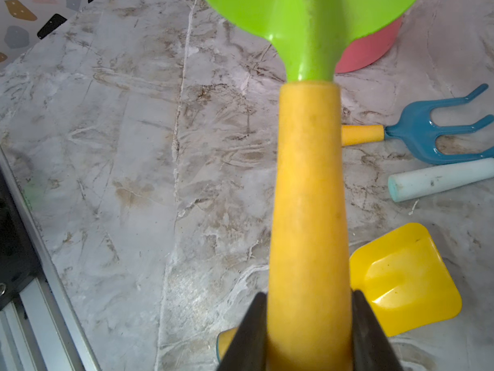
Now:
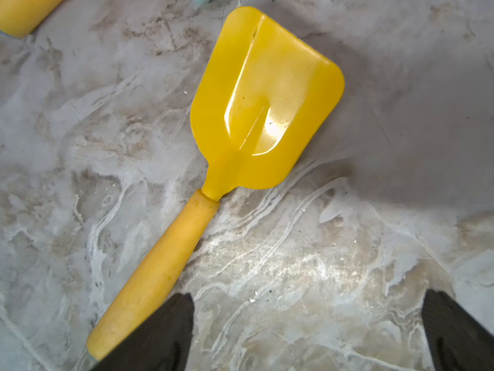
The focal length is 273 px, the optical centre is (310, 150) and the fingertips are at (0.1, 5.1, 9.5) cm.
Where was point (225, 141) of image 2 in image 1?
[362, 277]
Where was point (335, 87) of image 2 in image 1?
[452, 307]
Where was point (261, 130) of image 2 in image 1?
[387, 291]
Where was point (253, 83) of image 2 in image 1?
[400, 262]
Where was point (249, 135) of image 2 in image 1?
[378, 288]
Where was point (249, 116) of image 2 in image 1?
[384, 277]
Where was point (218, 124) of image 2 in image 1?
[364, 267]
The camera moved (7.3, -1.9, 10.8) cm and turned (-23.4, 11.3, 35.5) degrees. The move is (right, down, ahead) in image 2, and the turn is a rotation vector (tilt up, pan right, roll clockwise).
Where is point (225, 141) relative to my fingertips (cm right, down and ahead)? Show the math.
Same point in image 1: (362, 277)
Lens distortion: small
With the camera's turn undone = (362, 277) rotated by (23.4, -11.3, -35.5) degrees = (334, 130)
Parallax in x = 334 − 225 = 109 px
Pixels from centre = 334 − 310 = 24 px
Depth = (focal length × move right − pixels from centre × move ahead) / parallax = (273 × 7.3 − 24 × 10.8) / 109 = (1992.9 − 259.2) / 109 = 1733.7 / 109 = 15.9 cm
Right of the camera = (x − centre x) × depth / focal length = (225 − 310) × 15.9 / 273 = -5.0 cm
Down from the camera = (y − centre y) × depth / focal length = (141 − 150) × 15.9 / 273 = -0.5 cm
From the fingertips = (right, down, depth) − fingertips = (-5.0, -0.5, 15.9) − (0.1, 5.1, 9.5) = (-5.1, -5.6, 6.4) cm
Between the fingers? no
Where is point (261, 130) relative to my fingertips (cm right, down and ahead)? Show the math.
Same point in image 1: (387, 291)
Lens distortion: small
With the camera's turn undone = (387, 291) rotated by (23.4, -11.3, -35.5) degrees = (357, 126)
Parallax in x = 357 − 261 = 96 px
Pixels from centre = 357 − 310 = 47 px
Depth = (focal length × move right − pixels from centre × move ahead) / parallax = (273 × 7.3 − 47 × 10.8) / 96 = (1992.9 − 507.6) / 96 = 1485.3 / 96 = 15.5 cm
Right of the camera = (x − centre x) × depth / focal length = (261 − 310) × 15.5 / 273 = -2.8 cm
Down from the camera = (y − centre y) × depth / focal length = (130 − 150) × 15.5 / 273 = -1.1 cm
From the fingertips = (right, down, depth) − fingertips = (-2.8, -1.1, 15.5) − (0.1, 5.1, 9.5) = (-2.9, -6.2, 6.0) cm
Between the fingers? no
